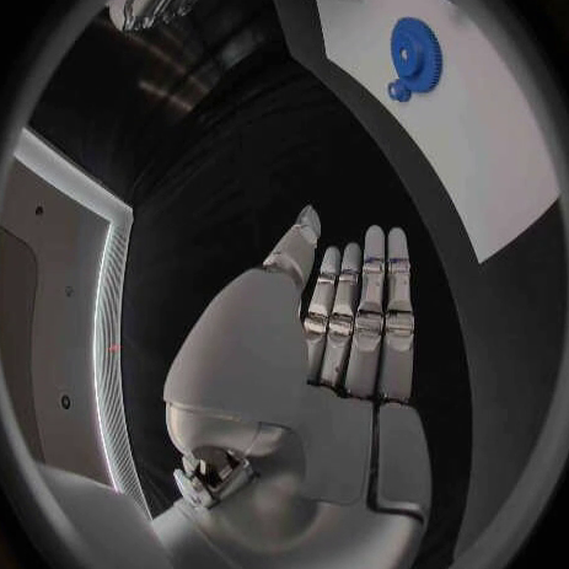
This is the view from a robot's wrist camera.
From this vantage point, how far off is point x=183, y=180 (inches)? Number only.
39.5

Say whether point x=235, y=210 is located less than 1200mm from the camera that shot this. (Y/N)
Y

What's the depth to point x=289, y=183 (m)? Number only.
0.750

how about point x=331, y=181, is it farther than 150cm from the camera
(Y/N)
N

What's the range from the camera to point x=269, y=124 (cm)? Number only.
83.6

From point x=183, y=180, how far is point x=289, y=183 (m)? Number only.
0.830

